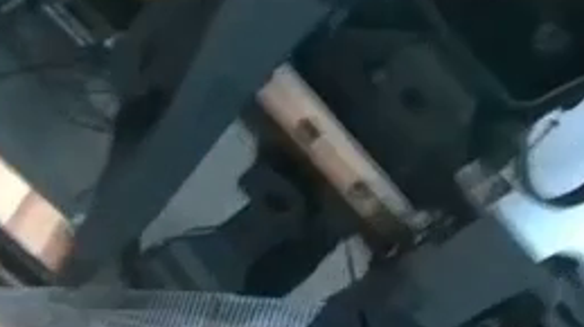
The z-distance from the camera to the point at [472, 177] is 7.3 in.
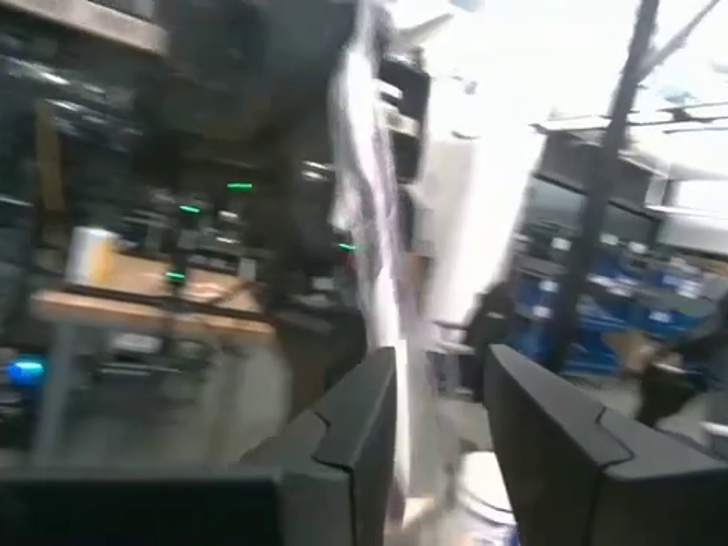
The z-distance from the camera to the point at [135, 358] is 113.6 in.
